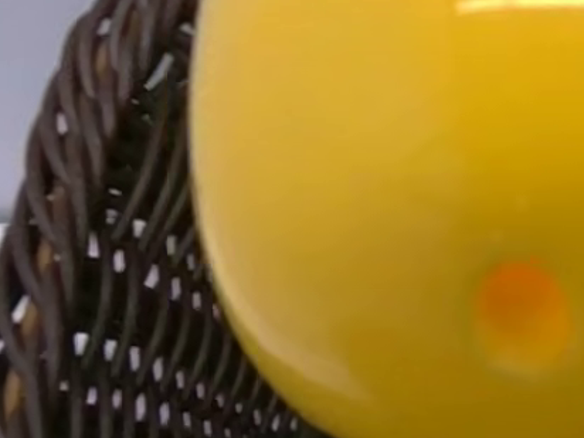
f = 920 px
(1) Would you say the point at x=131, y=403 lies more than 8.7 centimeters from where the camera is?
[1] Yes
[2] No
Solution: 1
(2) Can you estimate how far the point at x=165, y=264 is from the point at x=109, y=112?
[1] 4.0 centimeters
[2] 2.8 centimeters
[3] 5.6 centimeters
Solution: 2
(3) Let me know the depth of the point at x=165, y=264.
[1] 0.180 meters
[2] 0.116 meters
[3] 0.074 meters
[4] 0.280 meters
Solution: 1
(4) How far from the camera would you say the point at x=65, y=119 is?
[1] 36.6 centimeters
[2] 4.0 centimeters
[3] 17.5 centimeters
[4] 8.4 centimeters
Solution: 3
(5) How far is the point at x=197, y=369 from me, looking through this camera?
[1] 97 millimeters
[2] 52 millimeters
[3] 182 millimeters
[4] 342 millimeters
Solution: 3
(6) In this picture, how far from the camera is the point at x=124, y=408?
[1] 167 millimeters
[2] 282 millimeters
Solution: 1
